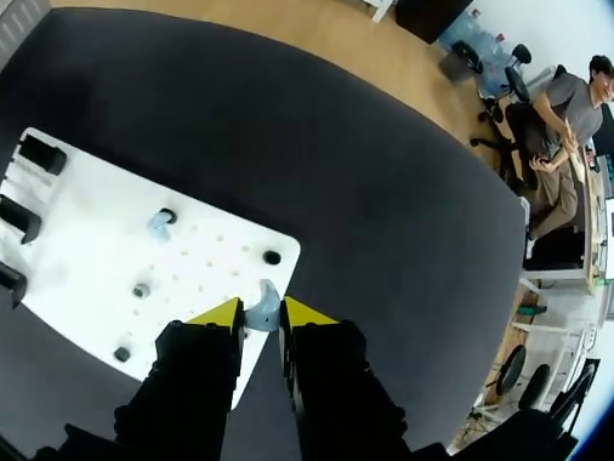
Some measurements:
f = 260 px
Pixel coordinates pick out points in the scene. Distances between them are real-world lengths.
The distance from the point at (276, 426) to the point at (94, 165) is 28 centimetres.
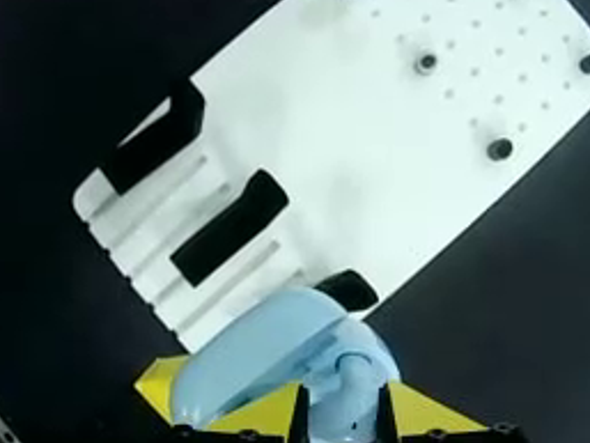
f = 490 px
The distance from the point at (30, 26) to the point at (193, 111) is 16 centimetres.
